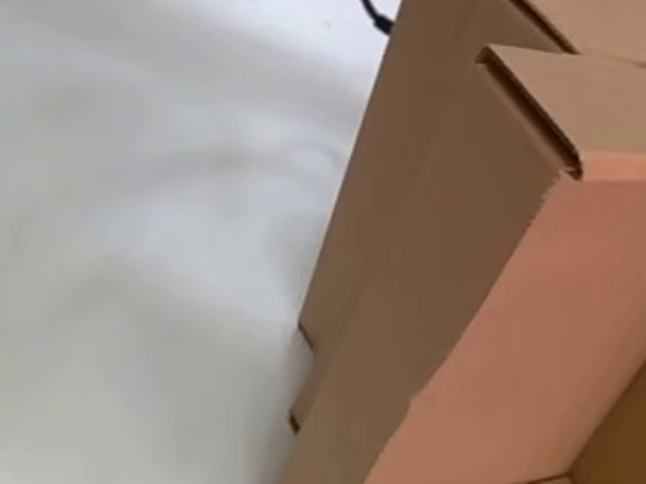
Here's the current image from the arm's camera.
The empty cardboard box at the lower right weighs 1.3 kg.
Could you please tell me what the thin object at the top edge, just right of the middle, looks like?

It looks like the end of a black cable or cord.

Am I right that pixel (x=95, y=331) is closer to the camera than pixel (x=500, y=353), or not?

Nope

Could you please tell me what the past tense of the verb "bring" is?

Brought

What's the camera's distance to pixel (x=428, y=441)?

~37.7 cm

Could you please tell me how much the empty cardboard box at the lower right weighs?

The empty cardboard box weighs 1.3 kg.

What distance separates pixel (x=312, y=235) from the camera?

~52.7 cm

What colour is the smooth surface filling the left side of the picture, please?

The surface on the left is white, with light grey shading.

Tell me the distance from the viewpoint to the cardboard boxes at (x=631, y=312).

~36.7 cm

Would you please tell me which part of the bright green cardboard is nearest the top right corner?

The cardboard isn't bright green; it is brown, and a top panel of it is nearest that corner.

